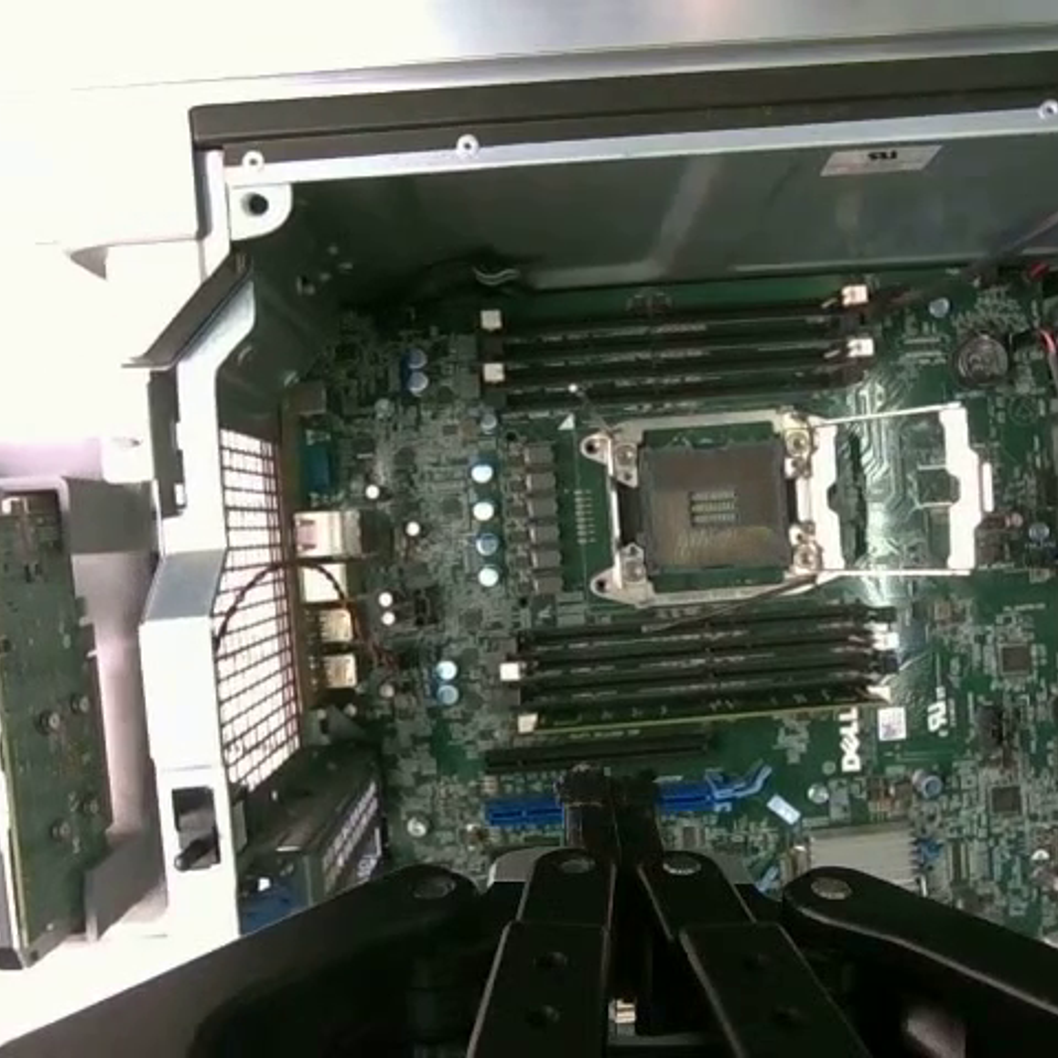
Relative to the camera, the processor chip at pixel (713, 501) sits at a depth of 34.9cm.
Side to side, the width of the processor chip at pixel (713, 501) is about 5.8cm.
